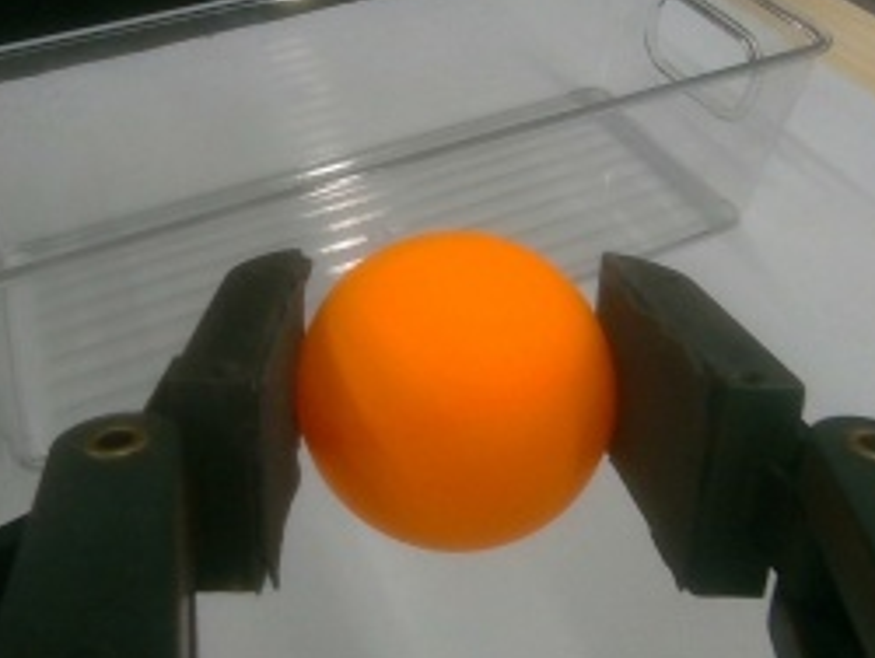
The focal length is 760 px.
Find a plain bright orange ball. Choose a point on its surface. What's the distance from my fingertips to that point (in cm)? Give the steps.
Where the fingertips would meet: pixel (440, 303), depth ≈ 11.2 cm
Plain bright orange ball: pixel (456, 365), depth ≈ 7.0 cm
Ahead = object depth - fingertip depth = 7.0 - 11.2 = -4.2 cm
Right of the fingertips ≈ -0.2 cm
Down from the fingertips ≈ 0.3 cm
Straight-line distance = √(ahead² + right² + down²) = √((-4.2)² + (-0.2)² + 0.3²) = 4.2 cm
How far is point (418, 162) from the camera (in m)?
0.19
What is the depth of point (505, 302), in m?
0.07
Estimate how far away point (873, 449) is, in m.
0.07
